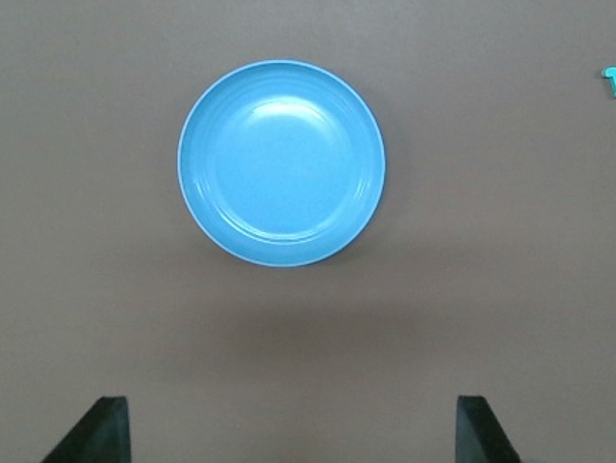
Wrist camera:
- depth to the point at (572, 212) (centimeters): 55
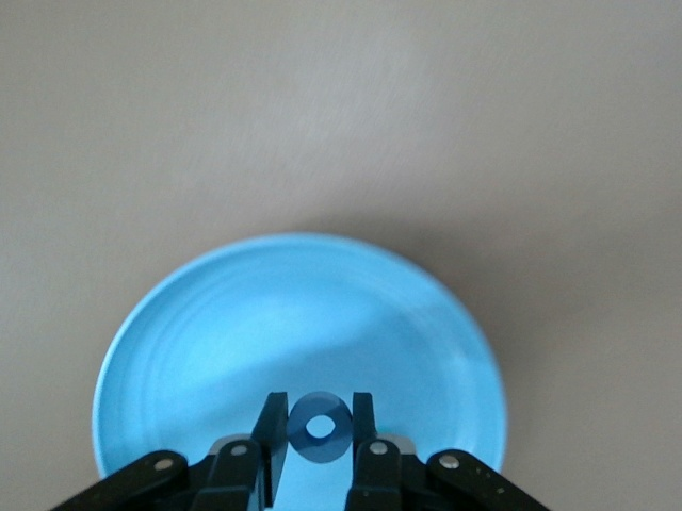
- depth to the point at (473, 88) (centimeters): 20
